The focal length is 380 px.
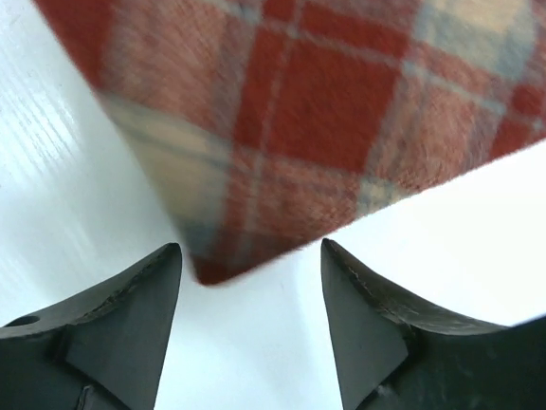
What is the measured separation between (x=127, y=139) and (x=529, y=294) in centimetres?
28.1

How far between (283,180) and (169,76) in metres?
0.060

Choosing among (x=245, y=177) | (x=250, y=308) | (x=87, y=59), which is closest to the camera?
(x=87, y=59)

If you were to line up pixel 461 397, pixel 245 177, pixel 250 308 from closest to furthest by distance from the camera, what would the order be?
pixel 461 397 < pixel 245 177 < pixel 250 308

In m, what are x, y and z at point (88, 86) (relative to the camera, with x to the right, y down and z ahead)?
(-0.065, -0.042, 0.129)

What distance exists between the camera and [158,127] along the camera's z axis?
138 mm

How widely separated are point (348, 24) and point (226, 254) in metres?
0.107

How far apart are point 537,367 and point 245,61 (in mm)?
126

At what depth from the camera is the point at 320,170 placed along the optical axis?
159 mm

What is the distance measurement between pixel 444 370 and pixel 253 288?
14.1 centimetres

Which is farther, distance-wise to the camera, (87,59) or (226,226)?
(226,226)

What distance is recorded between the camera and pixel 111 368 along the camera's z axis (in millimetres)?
81

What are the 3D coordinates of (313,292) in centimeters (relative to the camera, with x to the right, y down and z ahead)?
(2.1, 4.7, 20.1)

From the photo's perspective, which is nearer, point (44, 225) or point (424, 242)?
point (44, 225)

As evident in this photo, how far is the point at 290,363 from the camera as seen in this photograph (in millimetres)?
217

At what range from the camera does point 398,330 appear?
0.065 meters

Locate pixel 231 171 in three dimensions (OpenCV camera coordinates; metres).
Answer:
(-0.017, -0.014, 0.151)

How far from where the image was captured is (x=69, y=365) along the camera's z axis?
0.210ft

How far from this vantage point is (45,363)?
57 mm

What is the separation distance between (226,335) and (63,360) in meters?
0.138

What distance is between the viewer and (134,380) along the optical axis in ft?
0.311

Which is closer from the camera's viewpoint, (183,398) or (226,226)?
(226,226)

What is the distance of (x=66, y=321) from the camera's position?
0.073m
